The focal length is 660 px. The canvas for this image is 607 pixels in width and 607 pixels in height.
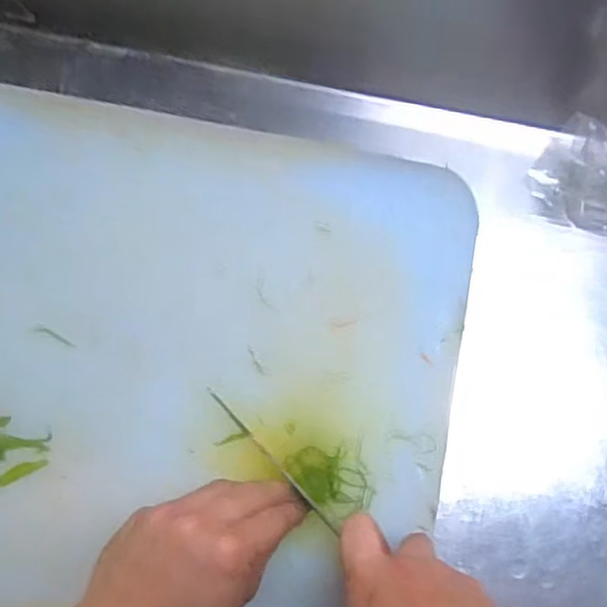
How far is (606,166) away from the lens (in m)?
0.443

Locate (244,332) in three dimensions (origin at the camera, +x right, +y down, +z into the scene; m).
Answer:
(-0.037, 0.021, 0.451)

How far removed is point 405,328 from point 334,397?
0.066 m

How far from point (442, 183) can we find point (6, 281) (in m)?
0.288

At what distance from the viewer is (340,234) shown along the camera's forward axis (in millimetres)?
456

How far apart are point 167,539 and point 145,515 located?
0.023 meters

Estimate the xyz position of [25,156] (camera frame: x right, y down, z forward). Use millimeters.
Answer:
(-169, -85, 479)

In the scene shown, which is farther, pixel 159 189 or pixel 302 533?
pixel 159 189

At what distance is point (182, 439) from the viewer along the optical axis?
17.39 inches

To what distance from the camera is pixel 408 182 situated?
0.464m

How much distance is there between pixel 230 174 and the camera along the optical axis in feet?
1.550

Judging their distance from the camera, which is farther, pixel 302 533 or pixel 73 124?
pixel 73 124

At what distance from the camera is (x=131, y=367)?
0.452 metres

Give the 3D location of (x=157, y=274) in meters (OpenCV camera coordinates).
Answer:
(-0.091, -0.015, 0.464)

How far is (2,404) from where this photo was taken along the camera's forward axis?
1.482 ft

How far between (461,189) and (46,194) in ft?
0.880

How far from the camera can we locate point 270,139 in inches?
18.76

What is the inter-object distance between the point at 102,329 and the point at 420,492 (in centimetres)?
23.2

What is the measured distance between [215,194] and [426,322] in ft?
0.527

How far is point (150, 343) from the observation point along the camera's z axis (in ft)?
1.493
